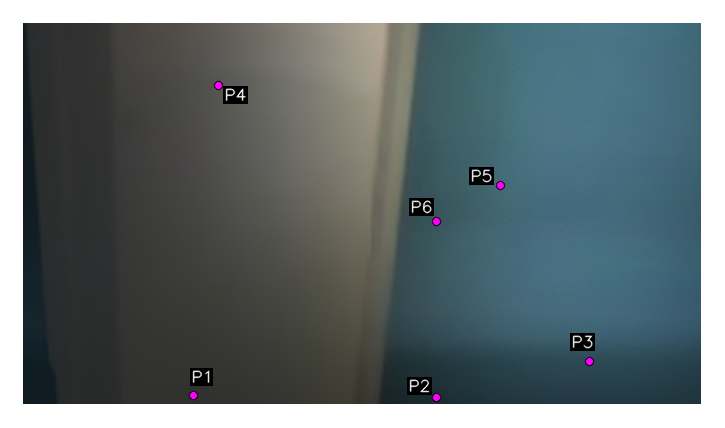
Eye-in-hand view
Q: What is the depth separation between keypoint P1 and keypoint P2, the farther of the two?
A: It's 2.1 cm deeper.
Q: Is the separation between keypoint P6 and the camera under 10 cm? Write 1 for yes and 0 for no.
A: 1
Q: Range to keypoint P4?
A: It's about 5.3 cm away.
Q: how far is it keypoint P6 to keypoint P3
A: That's roughly 2.0 cm.
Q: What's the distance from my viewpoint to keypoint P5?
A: Close to 7.5 cm.
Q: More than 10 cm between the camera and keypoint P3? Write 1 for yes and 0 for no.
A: 0
